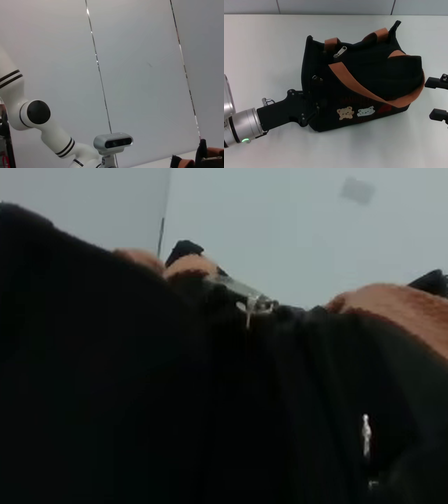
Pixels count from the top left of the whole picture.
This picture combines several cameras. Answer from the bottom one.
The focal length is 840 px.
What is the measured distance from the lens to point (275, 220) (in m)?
0.87

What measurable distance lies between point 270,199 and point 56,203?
0.24m

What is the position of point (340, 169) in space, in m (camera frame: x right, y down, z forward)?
(0.115, -0.166, 0.845)

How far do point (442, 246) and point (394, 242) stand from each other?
0.147 ft

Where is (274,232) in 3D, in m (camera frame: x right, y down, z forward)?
(0.051, -0.107, 0.872)

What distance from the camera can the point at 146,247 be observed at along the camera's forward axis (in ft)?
2.93

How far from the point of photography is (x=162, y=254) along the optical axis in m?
0.91

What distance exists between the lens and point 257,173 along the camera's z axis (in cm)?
87.2

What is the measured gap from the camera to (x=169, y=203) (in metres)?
0.91

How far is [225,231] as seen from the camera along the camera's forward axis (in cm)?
88.9

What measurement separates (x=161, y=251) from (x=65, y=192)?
19.4cm

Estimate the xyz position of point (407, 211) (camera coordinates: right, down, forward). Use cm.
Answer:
(17.6, -12.0, 82.9)

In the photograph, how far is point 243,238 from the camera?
34.77 inches

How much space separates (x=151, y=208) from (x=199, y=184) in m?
0.06

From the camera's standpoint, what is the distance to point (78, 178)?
75.1 cm

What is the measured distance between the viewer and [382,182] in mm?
833
